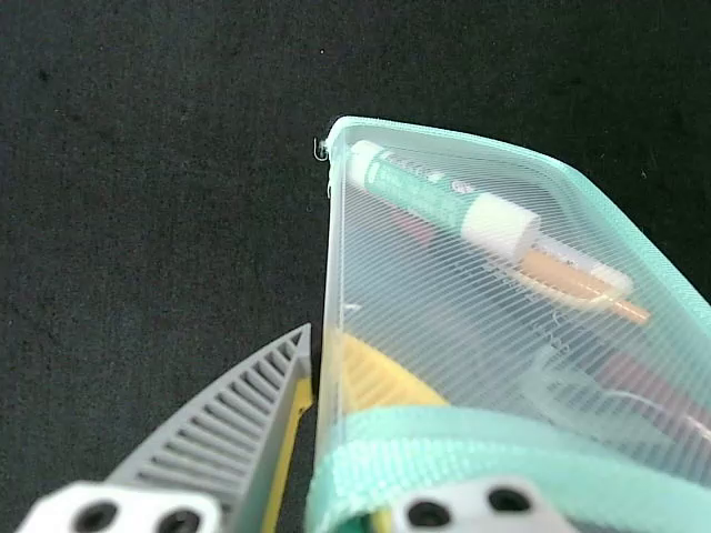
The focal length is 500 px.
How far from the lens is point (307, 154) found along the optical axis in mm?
241

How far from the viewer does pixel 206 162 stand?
0.790ft

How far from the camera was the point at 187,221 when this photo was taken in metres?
0.24

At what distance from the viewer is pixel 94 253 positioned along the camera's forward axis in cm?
24.7

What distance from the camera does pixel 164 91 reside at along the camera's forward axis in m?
0.24

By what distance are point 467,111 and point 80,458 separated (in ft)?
0.85

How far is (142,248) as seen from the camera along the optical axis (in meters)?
0.25

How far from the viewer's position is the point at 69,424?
0.851ft

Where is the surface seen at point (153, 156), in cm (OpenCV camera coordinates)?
(-9.0, -4.9, 24.0)

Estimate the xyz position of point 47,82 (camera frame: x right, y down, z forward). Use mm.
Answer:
(-137, -82, 235)

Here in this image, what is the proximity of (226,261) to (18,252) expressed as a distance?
0.329ft

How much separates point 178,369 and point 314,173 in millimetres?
120

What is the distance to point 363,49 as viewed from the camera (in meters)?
0.23

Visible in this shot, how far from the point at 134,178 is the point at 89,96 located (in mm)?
42

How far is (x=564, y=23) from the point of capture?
0.765ft

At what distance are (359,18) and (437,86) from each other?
0.05 meters

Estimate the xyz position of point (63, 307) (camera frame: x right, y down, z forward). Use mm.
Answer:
(-138, 23, 250)

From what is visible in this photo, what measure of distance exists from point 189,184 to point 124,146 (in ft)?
0.11
